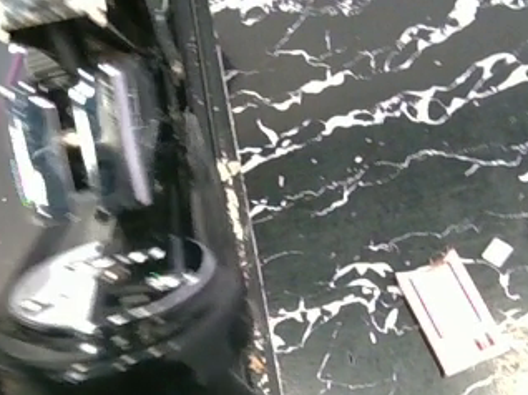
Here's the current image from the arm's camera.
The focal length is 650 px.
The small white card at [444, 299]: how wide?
Maybe 3.9 cm.

